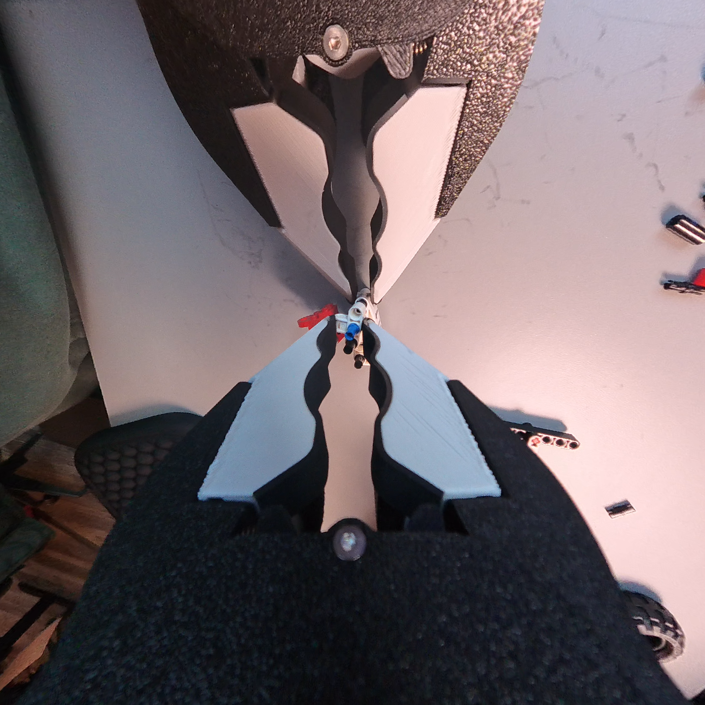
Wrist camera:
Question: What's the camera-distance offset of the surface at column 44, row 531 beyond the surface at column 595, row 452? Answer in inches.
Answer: The surface at column 44, row 531 sits 40.1 inches further back.

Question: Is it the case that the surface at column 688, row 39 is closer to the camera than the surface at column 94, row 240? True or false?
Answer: true

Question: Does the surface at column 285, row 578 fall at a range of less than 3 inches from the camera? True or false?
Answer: true

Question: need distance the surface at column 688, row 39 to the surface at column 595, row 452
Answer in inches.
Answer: Straight line: 8.3 inches.

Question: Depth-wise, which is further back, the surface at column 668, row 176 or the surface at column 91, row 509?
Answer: The farther one is the surface at column 91, row 509.

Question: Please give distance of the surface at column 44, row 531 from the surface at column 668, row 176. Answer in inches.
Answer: That's roughly 77.0 inches.

